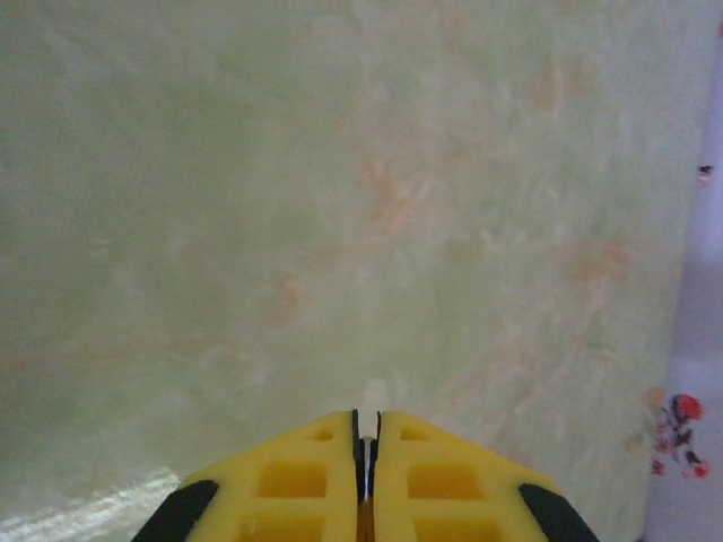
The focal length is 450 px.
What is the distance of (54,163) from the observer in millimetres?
86

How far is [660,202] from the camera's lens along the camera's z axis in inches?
16.01

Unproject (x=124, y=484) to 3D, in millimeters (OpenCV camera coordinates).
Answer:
(-55, 50, 102)

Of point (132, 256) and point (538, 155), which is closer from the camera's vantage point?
point (132, 256)

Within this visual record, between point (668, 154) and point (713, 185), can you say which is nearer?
point (668, 154)

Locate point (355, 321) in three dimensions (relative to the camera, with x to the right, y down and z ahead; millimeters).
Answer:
(-2, 17, 149)

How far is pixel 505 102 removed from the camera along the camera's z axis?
0.647 feet

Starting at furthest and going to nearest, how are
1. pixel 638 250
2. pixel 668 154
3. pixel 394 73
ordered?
1. pixel 668 154
2. pixel 638 250
3. pixel 394 73

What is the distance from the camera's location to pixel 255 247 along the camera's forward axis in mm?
119

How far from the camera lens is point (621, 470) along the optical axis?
43.3 cm

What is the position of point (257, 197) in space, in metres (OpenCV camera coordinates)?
(-0.028, -0.019, 0.117)

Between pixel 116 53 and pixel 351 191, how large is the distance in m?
0.071

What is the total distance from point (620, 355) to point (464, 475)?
1.238 ft

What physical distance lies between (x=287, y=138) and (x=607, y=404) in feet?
1.207

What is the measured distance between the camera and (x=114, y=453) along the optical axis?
10.0cm

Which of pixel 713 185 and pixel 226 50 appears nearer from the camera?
pixel 226 50

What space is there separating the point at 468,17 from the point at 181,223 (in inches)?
5.41

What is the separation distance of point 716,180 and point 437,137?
55.5cm

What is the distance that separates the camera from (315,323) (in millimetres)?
137

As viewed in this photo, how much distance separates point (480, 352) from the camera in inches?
8.25

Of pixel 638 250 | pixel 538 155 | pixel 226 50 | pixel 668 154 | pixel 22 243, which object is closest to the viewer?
pixel 22 243

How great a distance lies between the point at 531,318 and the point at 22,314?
0.225 m

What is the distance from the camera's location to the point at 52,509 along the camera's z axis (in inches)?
3.65
